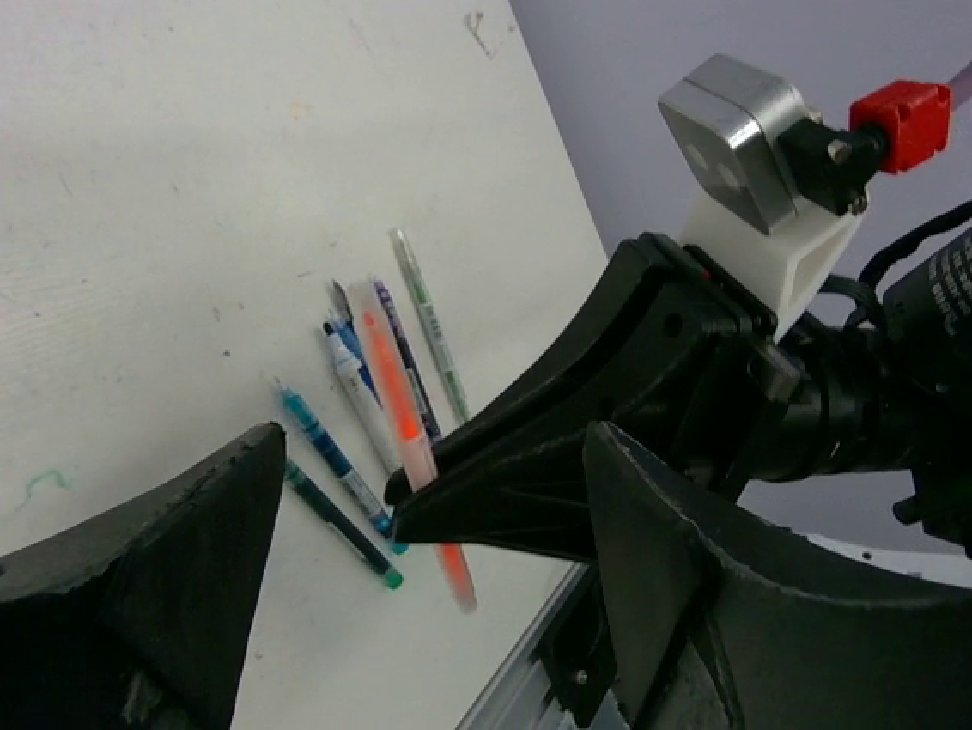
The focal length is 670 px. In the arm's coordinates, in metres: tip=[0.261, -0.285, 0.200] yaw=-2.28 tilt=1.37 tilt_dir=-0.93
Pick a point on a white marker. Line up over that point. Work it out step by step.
White marker: pixel (346, 365)
Going straight down, the gripper lands at: (92, 517)
Error right in the image ≈ 0.112 m
Error up in the image ≈ 0.096 m
Image right, in the arm's axes = (cos(yaw), sin(yaw)) = (cos(-2.28), sin(-2.28)) = (-0.651, -0.759)
Image up, in the arm's axes = (-sin(yaw), cos(yaw)) = (0.759, -0.651)
Move = error right × image right + error up × image up = 0.112 × (-0.651, -0.759) + 0.096 × (0.759, -0.651) = (0.000, -0.148) m
New position = tip + move = (0.261, -0.285) + (0.000, -0.148) = (0.261, -0.433) m
Length of the move = √(0.000² + (-0.148)²) = 0.148 m
Lined up before moving (within 0.02 m)? 0.148 ≥ 0.02, so no
